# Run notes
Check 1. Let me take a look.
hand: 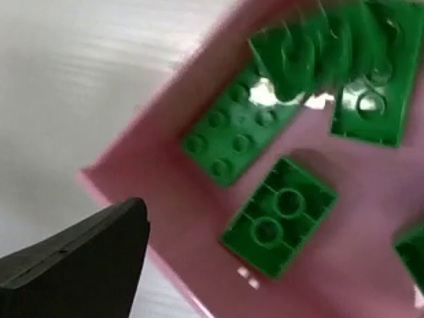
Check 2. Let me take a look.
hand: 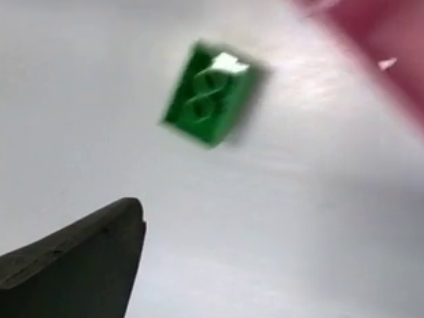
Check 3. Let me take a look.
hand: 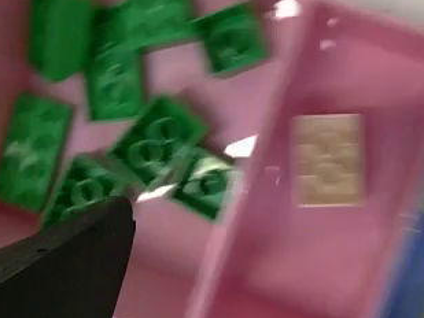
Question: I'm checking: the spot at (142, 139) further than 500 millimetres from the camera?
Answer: nope

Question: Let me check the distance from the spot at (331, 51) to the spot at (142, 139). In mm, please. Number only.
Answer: 115

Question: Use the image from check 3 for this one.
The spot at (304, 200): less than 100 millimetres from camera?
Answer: nope

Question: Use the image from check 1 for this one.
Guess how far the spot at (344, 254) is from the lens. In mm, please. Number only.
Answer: 251

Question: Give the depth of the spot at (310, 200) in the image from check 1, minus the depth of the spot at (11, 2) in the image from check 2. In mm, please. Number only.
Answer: -105

